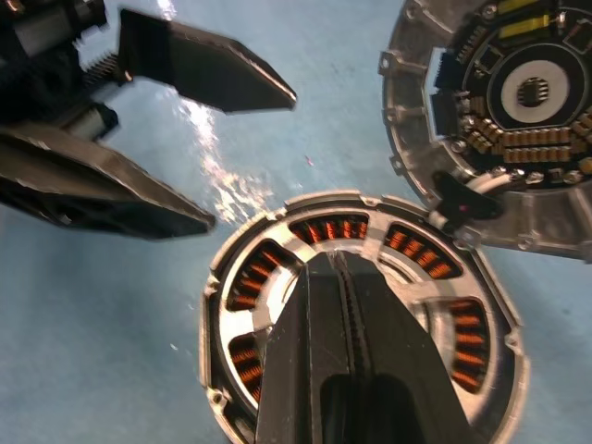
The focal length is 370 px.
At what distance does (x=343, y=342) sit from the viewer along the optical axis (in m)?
0.064

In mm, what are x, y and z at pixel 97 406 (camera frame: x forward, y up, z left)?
(134, -70, 75)

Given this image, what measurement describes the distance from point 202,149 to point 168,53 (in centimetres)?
7.1

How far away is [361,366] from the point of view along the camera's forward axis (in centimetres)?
6.2

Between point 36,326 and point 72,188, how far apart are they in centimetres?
10.8

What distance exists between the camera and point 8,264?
174 millimetres

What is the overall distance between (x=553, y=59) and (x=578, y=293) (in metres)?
0.102

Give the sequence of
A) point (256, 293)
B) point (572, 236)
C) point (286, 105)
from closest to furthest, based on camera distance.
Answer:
point (572, 236), point (256, 293), point (286, 105)

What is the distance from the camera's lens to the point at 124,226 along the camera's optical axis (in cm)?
9.5

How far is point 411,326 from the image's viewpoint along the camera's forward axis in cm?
7.0

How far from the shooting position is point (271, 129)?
202 millimetres

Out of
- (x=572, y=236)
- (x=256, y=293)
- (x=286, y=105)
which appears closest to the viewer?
(x=572, y=236)

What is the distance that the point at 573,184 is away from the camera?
0.089 metres

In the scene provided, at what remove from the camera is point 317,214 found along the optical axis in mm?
120

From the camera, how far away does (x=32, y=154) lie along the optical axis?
92mm

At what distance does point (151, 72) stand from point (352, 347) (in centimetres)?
12.6

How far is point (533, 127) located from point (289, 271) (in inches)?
3.05

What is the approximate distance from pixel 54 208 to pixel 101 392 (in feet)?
0.277

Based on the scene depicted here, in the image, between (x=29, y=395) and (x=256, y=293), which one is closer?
(x=256, y=293)

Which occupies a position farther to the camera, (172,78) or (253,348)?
(172,78)

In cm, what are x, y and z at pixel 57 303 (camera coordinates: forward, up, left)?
(16.1, -3.7, 10.8)

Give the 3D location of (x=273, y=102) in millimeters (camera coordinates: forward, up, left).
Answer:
(134, 45, 8)

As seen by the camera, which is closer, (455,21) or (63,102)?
(455,21)
